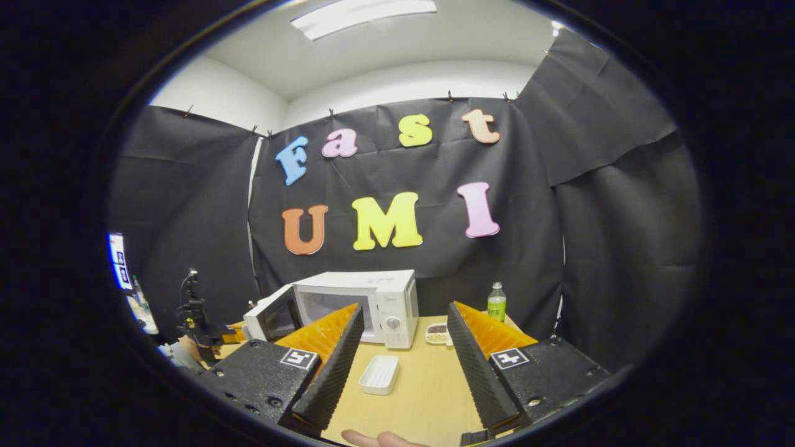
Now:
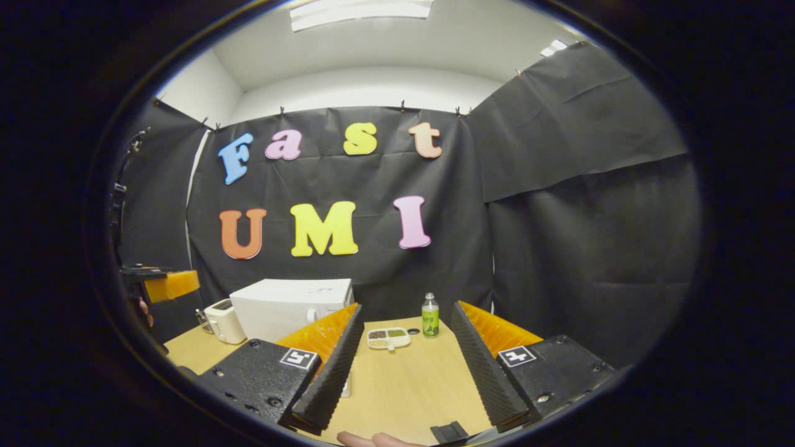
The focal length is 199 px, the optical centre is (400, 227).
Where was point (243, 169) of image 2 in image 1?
[302, 169]
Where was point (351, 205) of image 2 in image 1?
[414, 195]
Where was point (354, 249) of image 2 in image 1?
[418, 241]
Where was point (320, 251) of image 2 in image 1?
[383, 243]
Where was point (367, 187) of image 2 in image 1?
[428, 177]
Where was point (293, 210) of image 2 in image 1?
[355, 204]
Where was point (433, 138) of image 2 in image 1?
[488, 123]
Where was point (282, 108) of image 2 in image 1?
[331, 110]
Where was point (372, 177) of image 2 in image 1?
[432, 167]
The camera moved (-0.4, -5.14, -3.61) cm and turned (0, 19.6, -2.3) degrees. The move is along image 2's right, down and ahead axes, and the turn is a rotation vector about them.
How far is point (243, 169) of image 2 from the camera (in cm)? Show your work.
In image 1: (302, 169)
Lens distortion: too large to triangulate
Depth by eye ~ 79.6 cm
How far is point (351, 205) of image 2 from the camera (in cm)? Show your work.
In image 1: (414, 195)
Lens distortion: small
Without the rotation = (414, 195) rotated by (0, -19.6, 2.3) degrees = (346, 193)
Parallax in y = 193 - 205 = -12 px
Pixels from centre = 193 - 227 = -34 px
Depth = (focal length * move down - pixels from centre * move ahead) / parallax = (199 * (-5.14) - (-34) * (-3.61)) / (-12) = (-1022.86 - 122.74) / (-12) = -1145.6 / (-12) = 95.5 cm
